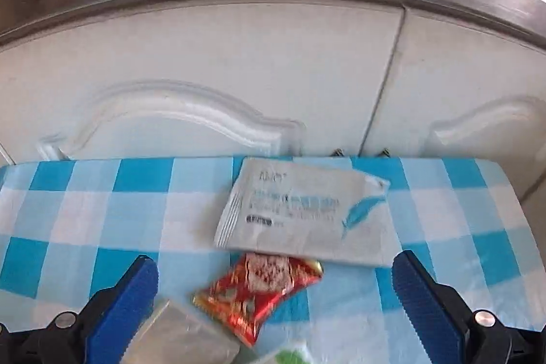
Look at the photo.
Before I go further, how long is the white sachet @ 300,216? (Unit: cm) I make the white sachet @ 300,216 about 13.3 centimetres.
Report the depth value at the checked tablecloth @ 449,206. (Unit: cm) 26.1 centimetres from the camera.
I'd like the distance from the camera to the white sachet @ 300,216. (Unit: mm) About 227 millimetres from the camera.
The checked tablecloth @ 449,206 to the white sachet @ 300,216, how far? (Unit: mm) Looks like 159 millimetres.
